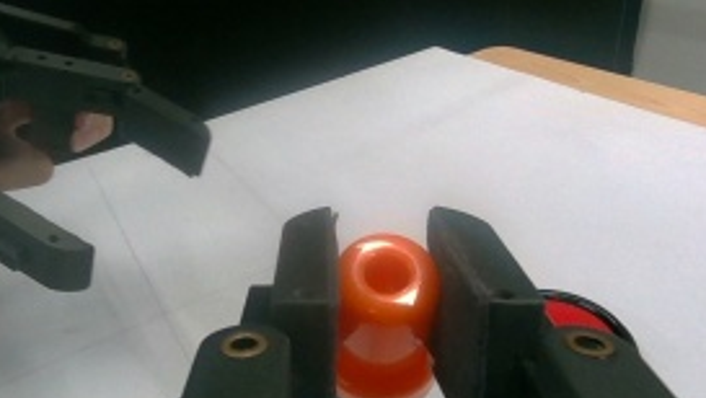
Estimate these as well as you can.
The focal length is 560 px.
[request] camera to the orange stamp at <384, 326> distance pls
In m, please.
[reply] From the lens, the orange stamp at <384, 326> is about 0.091 m away.
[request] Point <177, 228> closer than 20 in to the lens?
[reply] Yes.
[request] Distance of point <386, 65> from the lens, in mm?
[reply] The depth of point <386, 65> is 607 mm.
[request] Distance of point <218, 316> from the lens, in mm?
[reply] In camera coordinates, point <218, 316> has a depth of 298 mm.
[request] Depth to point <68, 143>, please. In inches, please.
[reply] In this image, the depth of point <68, 143> is roughly 8.9 in.
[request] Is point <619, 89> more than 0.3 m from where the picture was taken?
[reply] Yes.
